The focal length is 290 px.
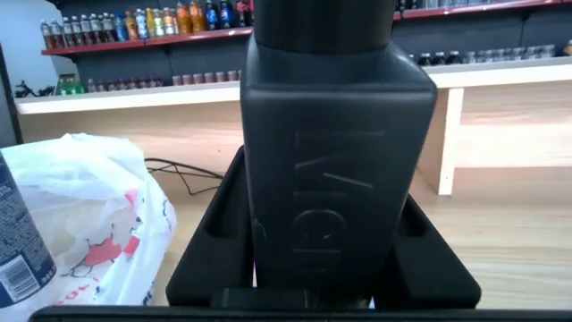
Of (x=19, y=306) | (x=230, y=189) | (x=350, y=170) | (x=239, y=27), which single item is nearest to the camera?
(x=350, y=170)

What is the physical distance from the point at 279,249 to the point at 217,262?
0.02m

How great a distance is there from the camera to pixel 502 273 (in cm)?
29.0

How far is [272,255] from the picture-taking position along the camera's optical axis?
0.249 feet

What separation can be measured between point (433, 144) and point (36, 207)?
1.723ft

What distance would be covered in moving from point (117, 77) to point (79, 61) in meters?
0.27

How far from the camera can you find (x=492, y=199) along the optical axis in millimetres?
414

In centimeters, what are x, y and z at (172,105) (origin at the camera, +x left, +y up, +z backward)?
(20.3, 10.4, -53.6)

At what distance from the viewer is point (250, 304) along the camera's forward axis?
2.39 inches

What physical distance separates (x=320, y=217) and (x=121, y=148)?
34.6 cm

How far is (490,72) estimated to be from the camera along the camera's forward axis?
1.079 feet

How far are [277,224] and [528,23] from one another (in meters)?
2.35

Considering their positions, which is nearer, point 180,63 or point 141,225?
point 141,225

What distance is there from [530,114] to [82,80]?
2.35 meters

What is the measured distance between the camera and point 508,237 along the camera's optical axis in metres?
0.34

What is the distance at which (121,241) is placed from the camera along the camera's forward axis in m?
0.36

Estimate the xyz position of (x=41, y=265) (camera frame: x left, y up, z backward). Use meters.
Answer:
(0.236, -0.101, -0.285)

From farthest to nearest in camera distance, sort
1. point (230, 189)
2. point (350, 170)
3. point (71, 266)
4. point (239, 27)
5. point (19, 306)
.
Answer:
point (239, 27) → point (71, 266) → point (19, 306) → point (230, 189) → point (350, 170)

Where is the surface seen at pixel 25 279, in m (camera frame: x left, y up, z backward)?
(0.239, -0.109, -0.271)

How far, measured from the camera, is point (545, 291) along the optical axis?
265 millimetres

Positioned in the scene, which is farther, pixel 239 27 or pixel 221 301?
pixel 239 27

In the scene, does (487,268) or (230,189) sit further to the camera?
(487,268)

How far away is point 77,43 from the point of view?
1.74 m
